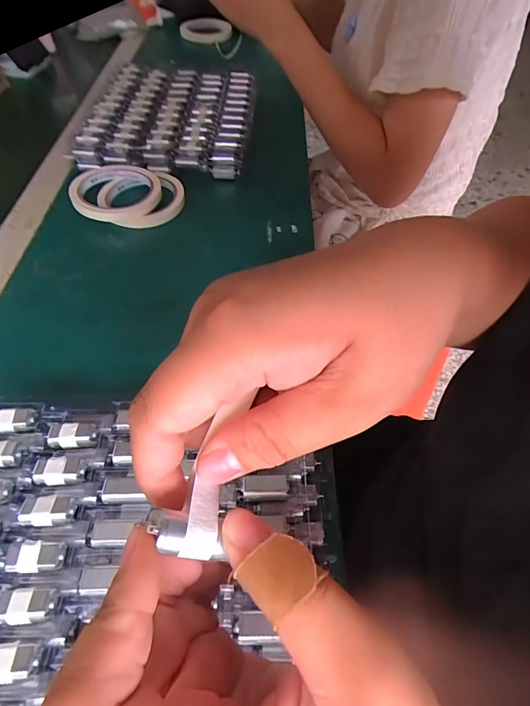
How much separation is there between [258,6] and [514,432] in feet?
1.653

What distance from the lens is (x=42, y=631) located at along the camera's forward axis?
0.205m

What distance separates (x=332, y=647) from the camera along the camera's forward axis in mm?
98

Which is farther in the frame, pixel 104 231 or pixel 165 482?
pixel 104 231

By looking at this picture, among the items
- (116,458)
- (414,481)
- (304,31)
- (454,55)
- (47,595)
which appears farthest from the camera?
(304,31)

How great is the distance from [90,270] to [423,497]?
36.5cm

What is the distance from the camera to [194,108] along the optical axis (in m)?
0.530

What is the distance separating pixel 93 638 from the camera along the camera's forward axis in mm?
89

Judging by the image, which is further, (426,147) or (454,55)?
(426,147)

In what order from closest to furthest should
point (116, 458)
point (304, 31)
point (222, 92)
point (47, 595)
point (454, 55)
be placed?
1. point (47, 595)
2. point (116, 458)
3. point (454, 55)
4. point (304, 31)
5. point (222, 92)

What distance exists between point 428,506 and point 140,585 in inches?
4.69

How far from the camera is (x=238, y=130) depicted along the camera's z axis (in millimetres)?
501

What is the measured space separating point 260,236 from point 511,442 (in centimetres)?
33.2

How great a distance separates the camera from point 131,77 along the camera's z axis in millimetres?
580

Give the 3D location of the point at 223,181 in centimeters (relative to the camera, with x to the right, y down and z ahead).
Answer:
(-5.2, -21.3, 48.6)

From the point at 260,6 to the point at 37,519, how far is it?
530 mm

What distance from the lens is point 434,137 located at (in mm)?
438

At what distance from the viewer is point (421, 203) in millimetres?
566

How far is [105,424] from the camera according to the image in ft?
0.892

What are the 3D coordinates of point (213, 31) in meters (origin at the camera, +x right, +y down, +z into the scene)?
(-0.102, -0.630, 0.768)

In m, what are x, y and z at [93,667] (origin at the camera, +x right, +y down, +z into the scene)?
(-0.037, 0.068, 0.084)

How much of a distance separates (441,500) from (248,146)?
1.561 feet

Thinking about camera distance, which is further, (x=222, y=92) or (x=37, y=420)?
(x=222, y=92)
